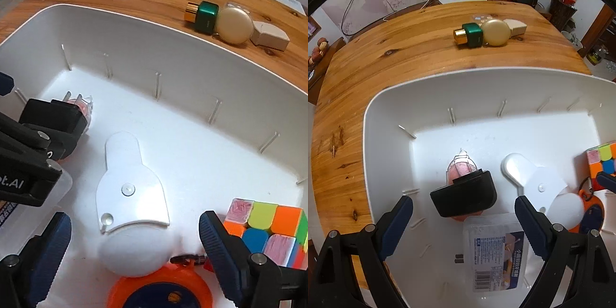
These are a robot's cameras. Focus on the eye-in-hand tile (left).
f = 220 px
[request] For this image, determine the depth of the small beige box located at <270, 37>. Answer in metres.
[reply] 0.245
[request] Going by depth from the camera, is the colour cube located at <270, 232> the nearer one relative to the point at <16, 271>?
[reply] No.
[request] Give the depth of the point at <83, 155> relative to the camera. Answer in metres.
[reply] 0.192
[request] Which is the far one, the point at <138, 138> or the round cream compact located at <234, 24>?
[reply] round cream compact located at <234, 24>
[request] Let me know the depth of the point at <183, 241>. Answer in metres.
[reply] 0.166
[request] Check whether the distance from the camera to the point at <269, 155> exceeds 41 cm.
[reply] No.
